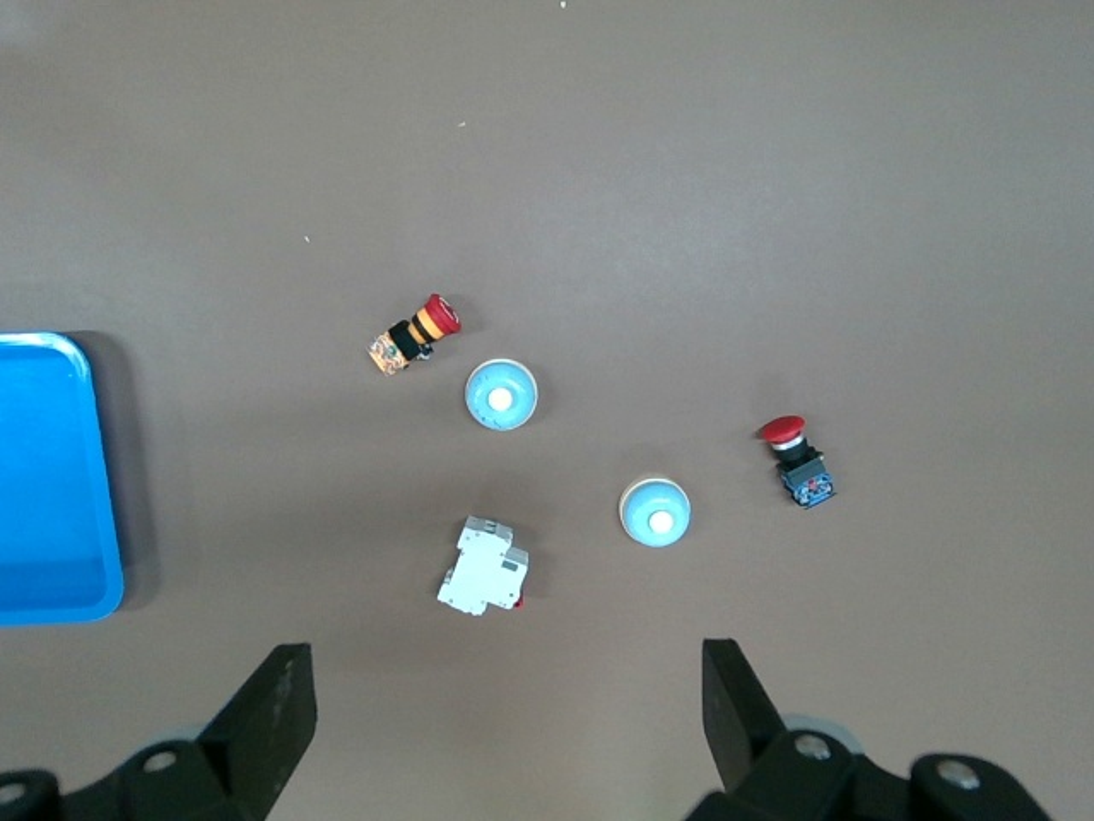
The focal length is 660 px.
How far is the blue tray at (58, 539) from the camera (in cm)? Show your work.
Real size ~ 26.0 cm
Edges: (61, 336), (61, 621)
Size in pixels = 621 - 336 = 285 px
Depth = focal length * real size / size in pixels = 660 * 26.0 / 285 = 60.2 cm
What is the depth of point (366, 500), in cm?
61.2
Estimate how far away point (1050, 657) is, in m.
0.635
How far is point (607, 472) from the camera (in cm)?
60.9
